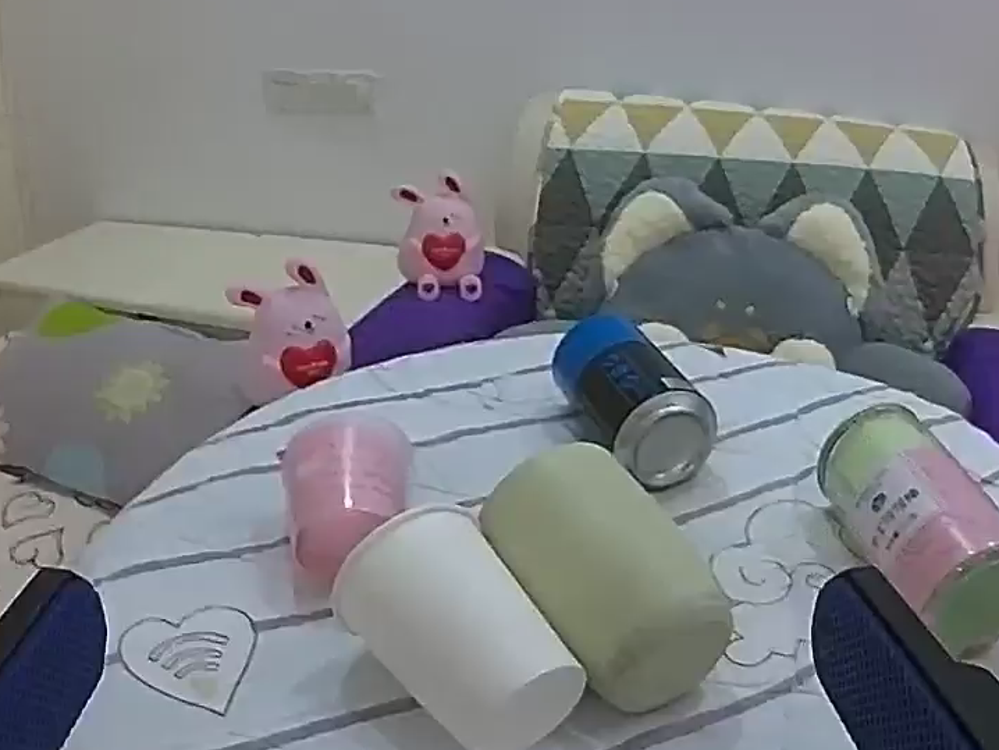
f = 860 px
i need the depth for the pale green cup @ (x=605, y=575)
Answer:
31.6cm
Camera-to-pink cup @ (x=341, y=498) range?
Answer:
38.0cm
The blue can — depth?
Answer:
45.3cm
Distance between the pink cup @ (x=341, y=498) and the pale green cup @ (x=605, y=575) please
Answer:
12.7cm
Edge to edge, how wide is the white cup @ (x=459, y=631)?
Answer:
5.8cm
Quick one: depth of the white cup @ (x=459, y=631)?
Answer:
29.4cm
